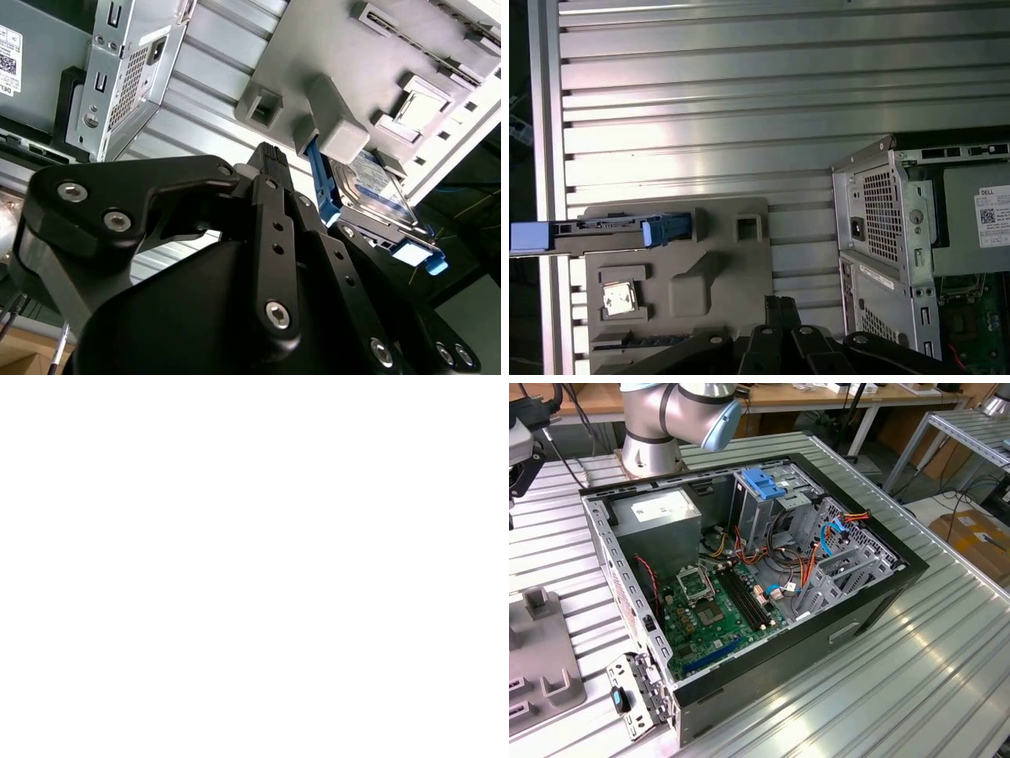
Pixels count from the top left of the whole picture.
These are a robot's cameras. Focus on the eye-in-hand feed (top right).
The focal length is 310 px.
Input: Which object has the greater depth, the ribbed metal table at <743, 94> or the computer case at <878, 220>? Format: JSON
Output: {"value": "ribbed metal table"}
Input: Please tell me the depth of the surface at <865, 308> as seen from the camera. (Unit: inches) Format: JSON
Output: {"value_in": 11.4}
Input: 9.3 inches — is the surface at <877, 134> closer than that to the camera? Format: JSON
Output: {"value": false}
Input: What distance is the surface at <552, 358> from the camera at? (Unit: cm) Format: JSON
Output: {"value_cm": 36.3}
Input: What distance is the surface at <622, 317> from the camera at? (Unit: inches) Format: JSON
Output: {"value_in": 13.8}
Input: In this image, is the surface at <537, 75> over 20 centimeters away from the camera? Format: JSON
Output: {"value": true}
